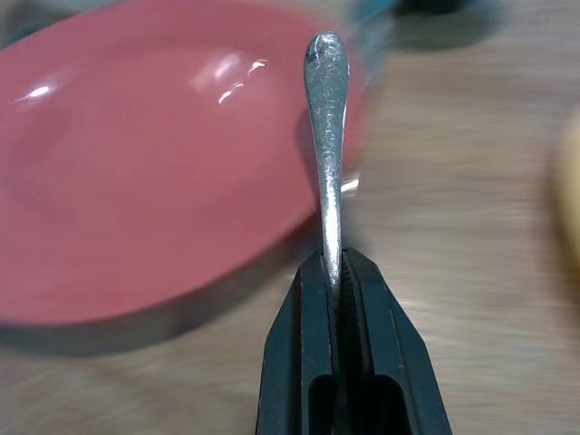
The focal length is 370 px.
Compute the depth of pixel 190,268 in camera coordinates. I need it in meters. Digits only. 0.121
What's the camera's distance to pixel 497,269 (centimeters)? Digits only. 12.6
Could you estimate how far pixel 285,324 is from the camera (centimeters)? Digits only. 7.6
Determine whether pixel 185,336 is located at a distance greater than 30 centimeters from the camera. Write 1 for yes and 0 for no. 0
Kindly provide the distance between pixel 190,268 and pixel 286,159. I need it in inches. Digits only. 2.5
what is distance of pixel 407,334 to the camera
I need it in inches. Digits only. 2.9
